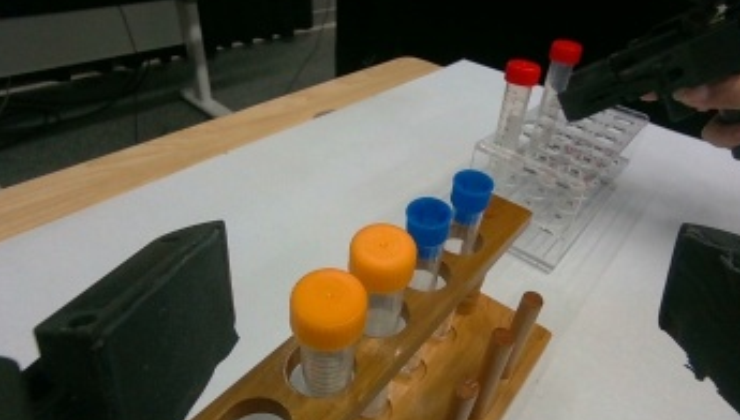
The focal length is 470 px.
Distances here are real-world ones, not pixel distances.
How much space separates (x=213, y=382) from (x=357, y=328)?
15.0 cm

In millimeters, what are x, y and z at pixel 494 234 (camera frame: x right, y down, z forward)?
(59, 12, 216)

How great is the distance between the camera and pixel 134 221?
1.122ft

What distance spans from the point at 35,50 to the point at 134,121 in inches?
13.35

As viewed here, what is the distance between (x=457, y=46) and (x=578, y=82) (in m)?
0.96

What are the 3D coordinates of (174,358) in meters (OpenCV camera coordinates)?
(-0.030, 0.023, 0.074)

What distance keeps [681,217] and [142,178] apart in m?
0.47

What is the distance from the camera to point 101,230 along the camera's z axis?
0.33 m

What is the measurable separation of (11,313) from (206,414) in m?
0.20

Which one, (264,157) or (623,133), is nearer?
(623,133)

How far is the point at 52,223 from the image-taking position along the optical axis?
335 mm

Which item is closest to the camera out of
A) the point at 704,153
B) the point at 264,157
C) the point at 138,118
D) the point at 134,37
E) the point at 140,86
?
the point at 264,157

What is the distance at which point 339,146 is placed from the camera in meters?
0.45

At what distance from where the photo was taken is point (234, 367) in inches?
9.82

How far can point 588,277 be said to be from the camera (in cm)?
31.8

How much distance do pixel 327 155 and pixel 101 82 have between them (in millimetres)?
1914

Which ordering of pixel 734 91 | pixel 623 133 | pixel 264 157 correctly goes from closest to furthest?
pixel 734 91 < pixel 623 133 < pixel 264 157

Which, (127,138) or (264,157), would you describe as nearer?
(264,157)

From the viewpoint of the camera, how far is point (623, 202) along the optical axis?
0.40 metres

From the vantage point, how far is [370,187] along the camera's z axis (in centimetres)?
39.4

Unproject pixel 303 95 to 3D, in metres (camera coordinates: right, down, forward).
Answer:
(-0.081, -0.141, 0.585)

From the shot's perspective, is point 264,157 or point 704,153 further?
point 704,153

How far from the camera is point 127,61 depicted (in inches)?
81.33
